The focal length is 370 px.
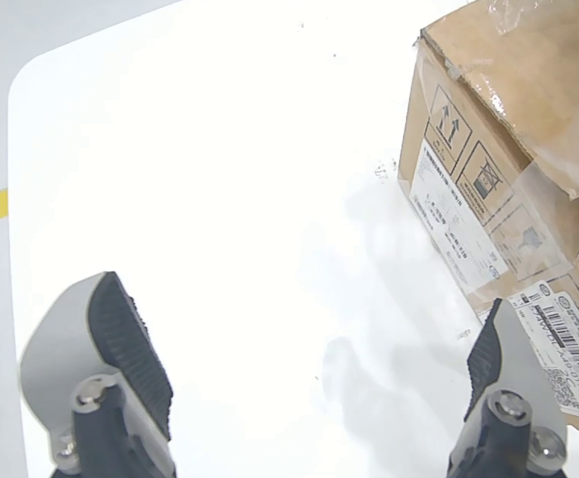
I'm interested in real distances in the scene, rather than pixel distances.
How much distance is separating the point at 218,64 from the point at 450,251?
0.317m

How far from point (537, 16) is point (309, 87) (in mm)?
239

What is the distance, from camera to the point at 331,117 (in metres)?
0.376

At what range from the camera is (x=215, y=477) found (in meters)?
0.295

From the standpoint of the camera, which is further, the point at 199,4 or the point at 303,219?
the point at 199,4

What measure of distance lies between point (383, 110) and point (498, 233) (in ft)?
0.682

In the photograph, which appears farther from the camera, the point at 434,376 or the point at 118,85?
the point at 118,85

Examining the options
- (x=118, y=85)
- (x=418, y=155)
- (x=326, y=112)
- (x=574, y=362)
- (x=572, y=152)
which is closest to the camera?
(x=572, y=152)

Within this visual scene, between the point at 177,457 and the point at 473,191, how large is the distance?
1.052ft

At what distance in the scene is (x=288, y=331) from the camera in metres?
0.322

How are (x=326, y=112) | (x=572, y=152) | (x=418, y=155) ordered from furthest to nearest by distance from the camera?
(x=326, y=112) > (x=418, y=155) > (x=572, y=152)

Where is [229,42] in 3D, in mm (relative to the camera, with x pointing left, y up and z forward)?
(66, 215, 425)

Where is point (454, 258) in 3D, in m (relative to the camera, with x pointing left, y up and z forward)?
(-0.134, -0.015, 0.287)

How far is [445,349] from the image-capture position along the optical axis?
0.960 ft

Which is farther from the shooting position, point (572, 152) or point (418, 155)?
point (418, 155)

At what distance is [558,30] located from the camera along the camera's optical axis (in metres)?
0.174

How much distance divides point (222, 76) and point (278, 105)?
75 mm

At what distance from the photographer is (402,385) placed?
0.953 feet

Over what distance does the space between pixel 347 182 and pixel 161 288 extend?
0.207 metres

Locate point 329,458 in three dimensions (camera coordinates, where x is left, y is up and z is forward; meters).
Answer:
(-0.034, -0.185, 0.284)

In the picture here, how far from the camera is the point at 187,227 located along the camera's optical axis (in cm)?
37.0

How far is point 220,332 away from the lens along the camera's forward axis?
333 millimetres

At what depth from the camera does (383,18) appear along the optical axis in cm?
39.7
